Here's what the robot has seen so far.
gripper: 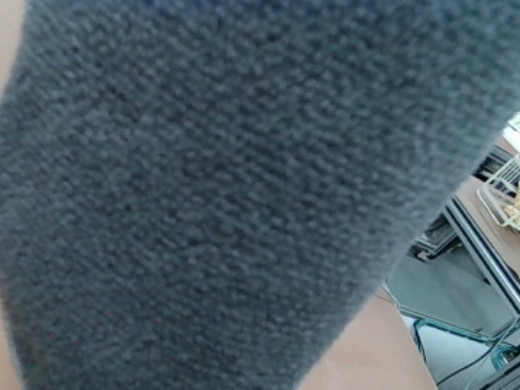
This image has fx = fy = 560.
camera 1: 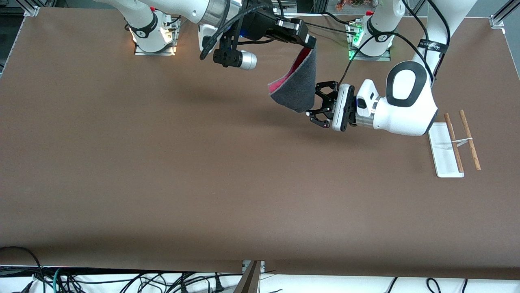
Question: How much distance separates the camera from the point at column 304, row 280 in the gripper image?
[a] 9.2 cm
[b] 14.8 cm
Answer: [a] 9.2 cm

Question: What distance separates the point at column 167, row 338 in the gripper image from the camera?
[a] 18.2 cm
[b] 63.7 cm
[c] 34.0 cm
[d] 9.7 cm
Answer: [d] 9.7 cm

